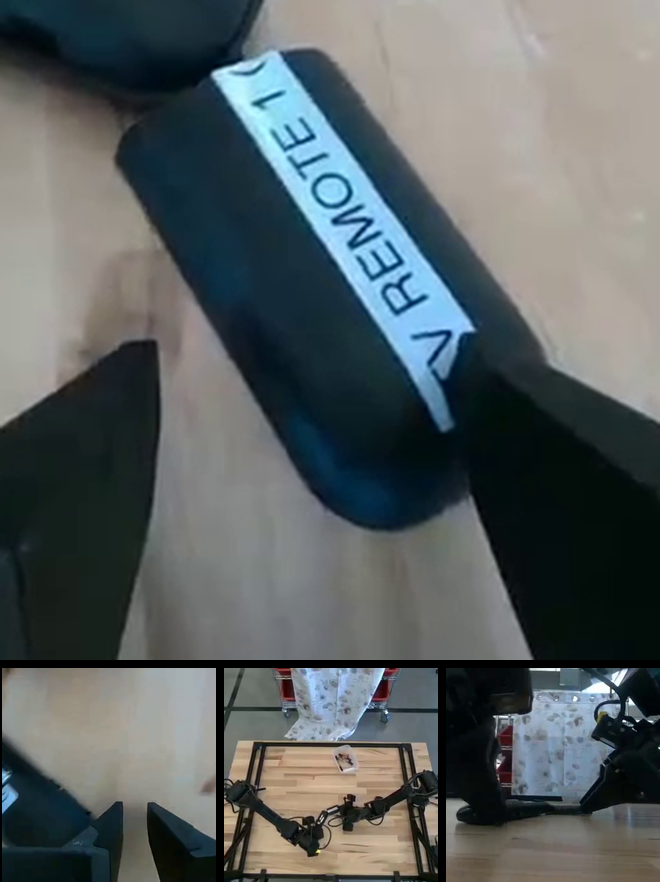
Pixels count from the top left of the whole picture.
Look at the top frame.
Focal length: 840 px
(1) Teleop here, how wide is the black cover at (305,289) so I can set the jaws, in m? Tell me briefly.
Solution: The width across the black cover at (305,289) works out to 0.035 m.
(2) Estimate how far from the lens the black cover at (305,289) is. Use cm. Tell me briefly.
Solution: The black cover at (305,289) has a depth from the camera of 10.7 cm.
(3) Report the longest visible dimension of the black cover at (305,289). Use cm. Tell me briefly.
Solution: In real life, the black cover at (305,289) is about 6.4 cm long.
